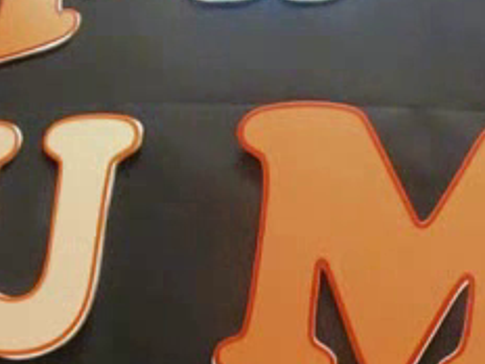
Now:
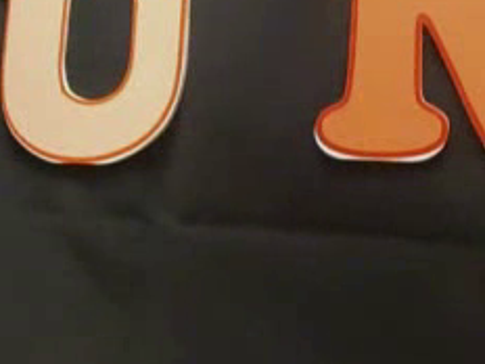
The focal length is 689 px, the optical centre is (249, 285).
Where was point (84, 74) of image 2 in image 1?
[1, 267]
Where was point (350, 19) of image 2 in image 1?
[255, 256]
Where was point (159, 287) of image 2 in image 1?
out of view
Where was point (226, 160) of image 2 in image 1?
out of view
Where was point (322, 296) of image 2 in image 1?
out of view
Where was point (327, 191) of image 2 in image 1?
out of view
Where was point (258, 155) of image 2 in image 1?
out of view
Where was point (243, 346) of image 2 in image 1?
out of view
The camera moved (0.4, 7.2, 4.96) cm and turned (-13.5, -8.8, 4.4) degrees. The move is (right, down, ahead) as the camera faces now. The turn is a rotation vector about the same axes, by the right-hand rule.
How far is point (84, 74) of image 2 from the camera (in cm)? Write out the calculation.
In image 1: (1, 267)
Lens distortion: too large to triangulate
Estimated depth ≈ 68.8 cm
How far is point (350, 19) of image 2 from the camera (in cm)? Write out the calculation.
In image 1: (255, 256)
Lens distortion: too large to triangulate
Estimated depth ≈ 57.1 cm
